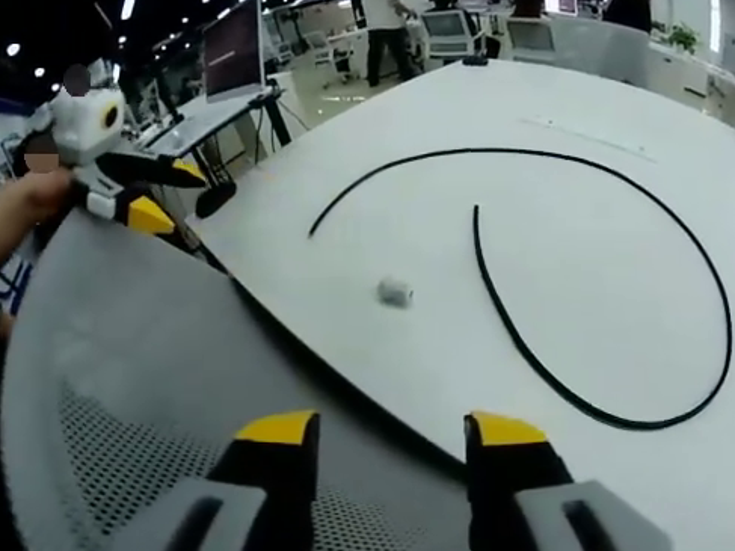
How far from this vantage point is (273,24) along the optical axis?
13.688 ft

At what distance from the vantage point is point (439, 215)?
1.262 ft

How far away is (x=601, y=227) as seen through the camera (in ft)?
0.99

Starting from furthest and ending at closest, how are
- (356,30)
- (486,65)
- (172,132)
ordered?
(356,30) > (486,65) > (172,132)

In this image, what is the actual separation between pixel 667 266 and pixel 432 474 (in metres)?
0.33

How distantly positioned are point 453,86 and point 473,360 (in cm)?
78.5

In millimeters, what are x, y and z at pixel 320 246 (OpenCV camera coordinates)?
(-60, -36, 401)

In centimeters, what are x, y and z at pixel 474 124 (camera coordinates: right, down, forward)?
(20.3, -29.7, 54.8)

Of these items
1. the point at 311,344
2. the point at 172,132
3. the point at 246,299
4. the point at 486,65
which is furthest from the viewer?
the point at 486,65

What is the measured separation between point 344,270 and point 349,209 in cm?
12.0

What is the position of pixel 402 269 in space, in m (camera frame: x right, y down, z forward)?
(0.037, -0.007, 0.339)

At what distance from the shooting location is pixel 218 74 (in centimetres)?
66.2

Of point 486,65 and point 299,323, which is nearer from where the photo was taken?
point 299,323

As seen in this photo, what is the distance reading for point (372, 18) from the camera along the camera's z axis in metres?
2.93

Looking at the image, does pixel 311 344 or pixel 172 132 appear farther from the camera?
pixel 172 132

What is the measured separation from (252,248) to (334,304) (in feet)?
0.61

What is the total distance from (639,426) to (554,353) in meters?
0.10

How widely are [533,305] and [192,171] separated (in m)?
0.38

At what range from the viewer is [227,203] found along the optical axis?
577mm

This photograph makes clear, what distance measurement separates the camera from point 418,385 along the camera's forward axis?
0.814 ft

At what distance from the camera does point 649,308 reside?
218 mm

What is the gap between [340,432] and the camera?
237 millimetres
